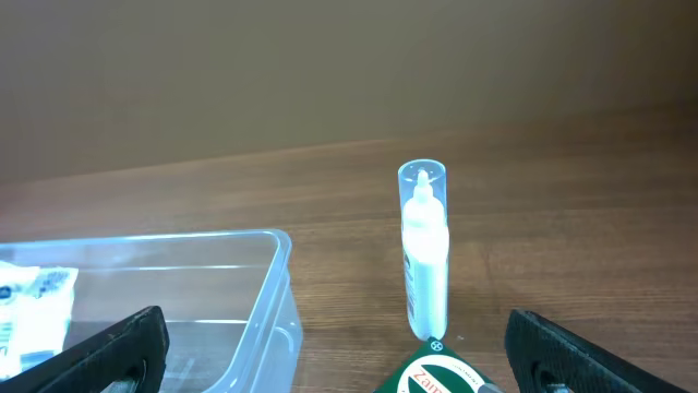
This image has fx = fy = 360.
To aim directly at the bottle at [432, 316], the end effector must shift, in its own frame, down.
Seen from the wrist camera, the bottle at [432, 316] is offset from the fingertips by 2.4 inches to the right.
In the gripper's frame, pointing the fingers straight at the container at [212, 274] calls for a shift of 4.5 inches to the left and 4.4 inches down.
